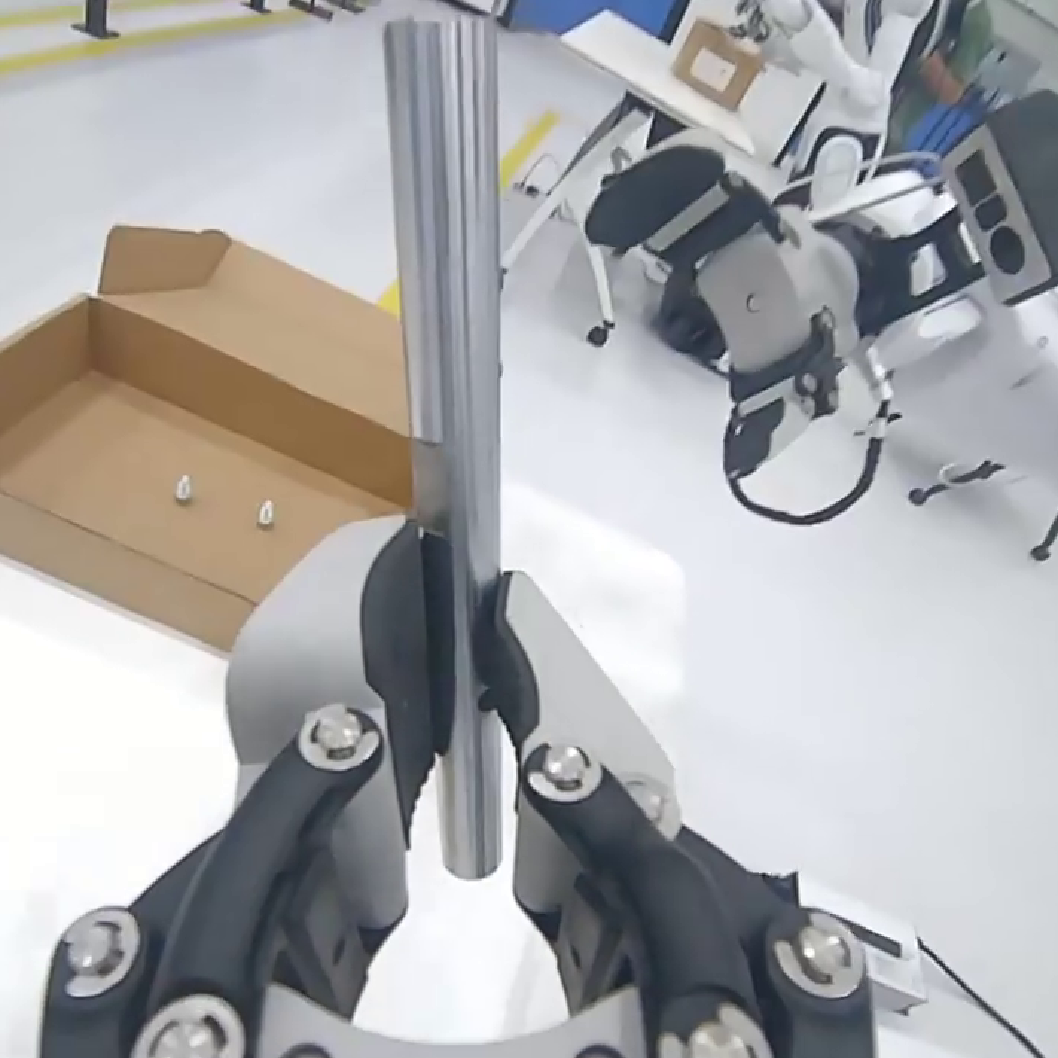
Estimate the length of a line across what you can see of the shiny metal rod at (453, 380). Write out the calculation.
Real span ≈ 15.3 cm
Endpoints: (438, 20), (474, 878)
Span in pixels = √((474 - 438)² + (878 - 20)²) = 859 px
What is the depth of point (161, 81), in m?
2.751
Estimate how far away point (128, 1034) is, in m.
0.067
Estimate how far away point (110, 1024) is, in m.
0.067
